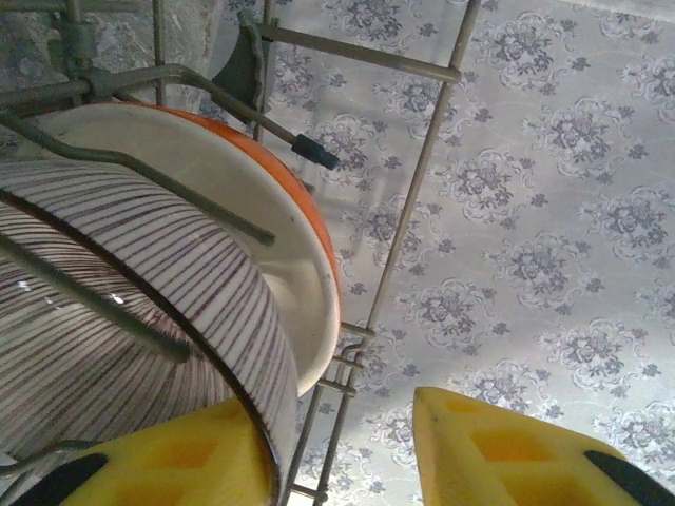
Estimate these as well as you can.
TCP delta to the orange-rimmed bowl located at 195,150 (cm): left by 4.0, up by 5.0 and forward by 4.3
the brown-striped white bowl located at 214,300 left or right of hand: left
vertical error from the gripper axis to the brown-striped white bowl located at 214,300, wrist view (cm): up by 3.4
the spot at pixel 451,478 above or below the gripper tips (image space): below
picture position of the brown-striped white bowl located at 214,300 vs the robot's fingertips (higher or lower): higher
